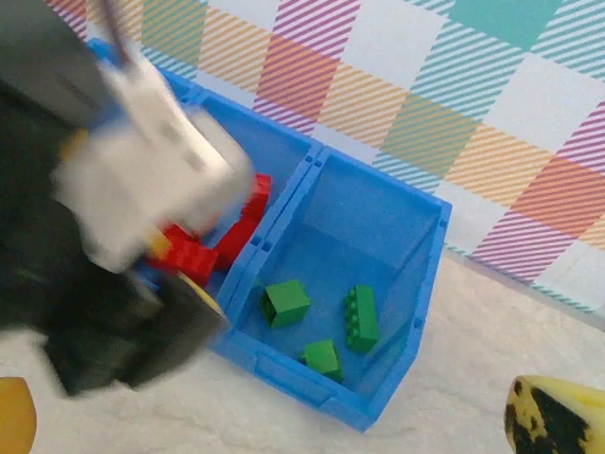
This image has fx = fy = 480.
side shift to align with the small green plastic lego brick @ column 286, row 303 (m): right 0.020
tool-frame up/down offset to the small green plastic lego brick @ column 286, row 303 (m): down 0.209
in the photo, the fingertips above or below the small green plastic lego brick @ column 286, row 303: below
